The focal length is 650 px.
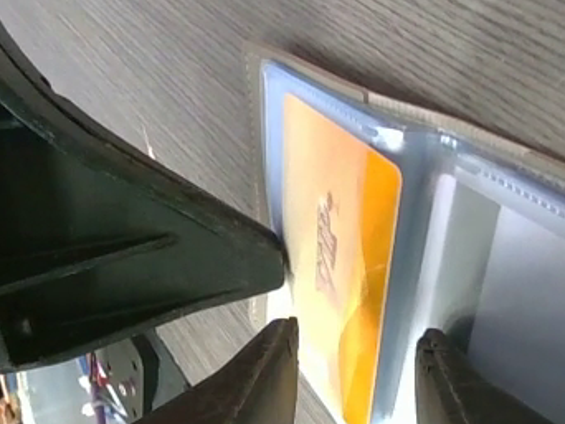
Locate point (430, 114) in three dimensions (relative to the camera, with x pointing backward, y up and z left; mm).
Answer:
(-140, 21, -32)

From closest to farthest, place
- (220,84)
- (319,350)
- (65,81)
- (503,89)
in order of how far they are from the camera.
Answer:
(503,89) < (319,350) < (220,84) < (65,81)

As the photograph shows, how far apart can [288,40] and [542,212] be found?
0.10m

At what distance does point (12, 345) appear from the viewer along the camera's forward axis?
16.7 centimetres

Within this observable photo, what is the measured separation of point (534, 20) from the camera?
0.12 meters

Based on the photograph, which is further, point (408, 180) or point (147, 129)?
point (147, 129)

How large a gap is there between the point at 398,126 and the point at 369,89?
2.7cm

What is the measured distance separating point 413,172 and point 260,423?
2.55 inches

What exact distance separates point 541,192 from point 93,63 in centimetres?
27.7

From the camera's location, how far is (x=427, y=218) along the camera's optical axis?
0.14 metres

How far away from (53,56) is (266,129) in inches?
9.98

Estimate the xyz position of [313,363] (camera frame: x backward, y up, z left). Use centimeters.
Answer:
(-18.8, -4.5, -0.9)

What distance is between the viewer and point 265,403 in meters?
0.10

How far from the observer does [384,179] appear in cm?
13.9

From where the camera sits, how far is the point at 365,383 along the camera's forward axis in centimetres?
16.4

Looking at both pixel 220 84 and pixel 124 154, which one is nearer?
pixel 124 154

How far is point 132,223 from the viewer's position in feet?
0.57

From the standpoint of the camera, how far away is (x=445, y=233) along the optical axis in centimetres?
13.5

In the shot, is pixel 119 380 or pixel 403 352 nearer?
pixel 403 352

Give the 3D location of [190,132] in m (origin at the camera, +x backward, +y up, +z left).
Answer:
(-0.260, 0.030, 0.035)

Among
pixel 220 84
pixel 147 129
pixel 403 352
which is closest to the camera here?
pixel 403 352

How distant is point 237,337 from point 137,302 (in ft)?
0.28

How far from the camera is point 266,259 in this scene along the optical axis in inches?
7.47
